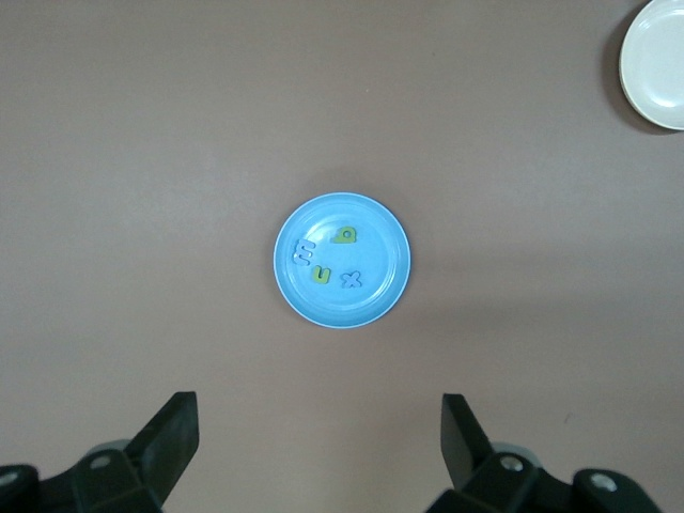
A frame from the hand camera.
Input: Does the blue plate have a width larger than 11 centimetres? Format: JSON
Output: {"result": true}
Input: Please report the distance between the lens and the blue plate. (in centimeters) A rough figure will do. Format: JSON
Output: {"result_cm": 62}
